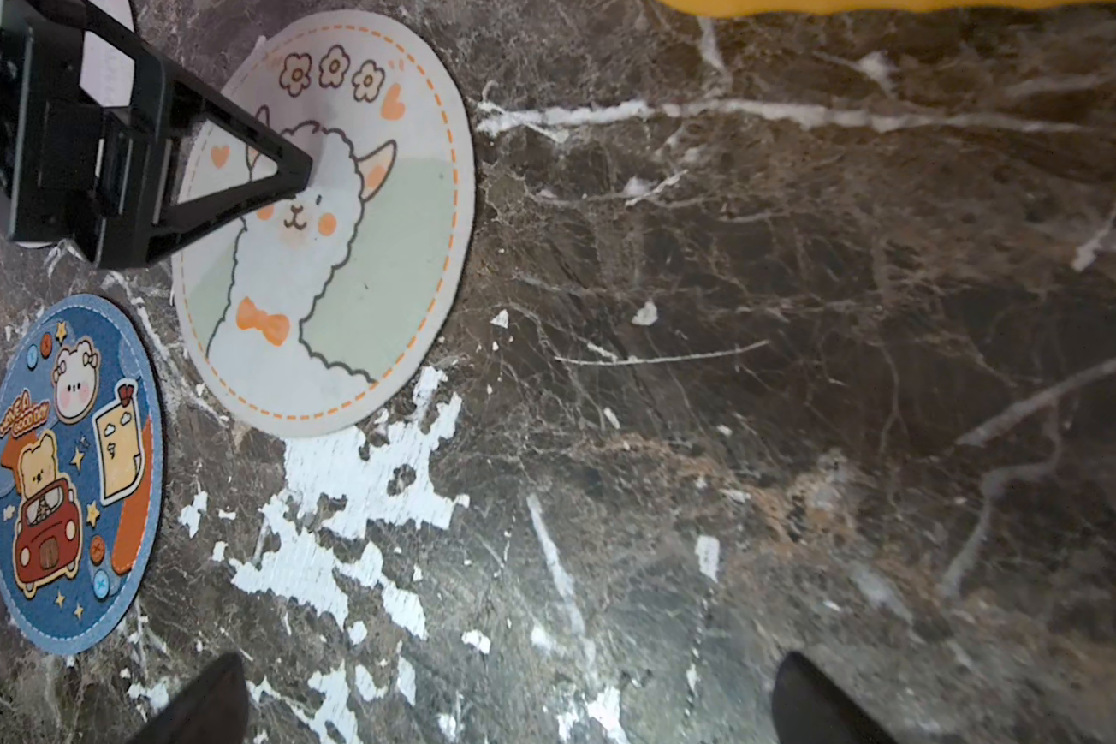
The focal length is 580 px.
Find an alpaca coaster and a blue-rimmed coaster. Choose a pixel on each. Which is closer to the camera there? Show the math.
Alpaca coaster: pixel (314, 293), depth ≈ 24.9 cm
Blue-rimmed coaster: pixel (74, 464), depth ≈ 32.0 cm
Depths: 24.9 < 32.0
Closer to the camera: alpaca coaster
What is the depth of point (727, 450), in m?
0.168
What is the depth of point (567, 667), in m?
0.183
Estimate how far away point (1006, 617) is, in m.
0.136
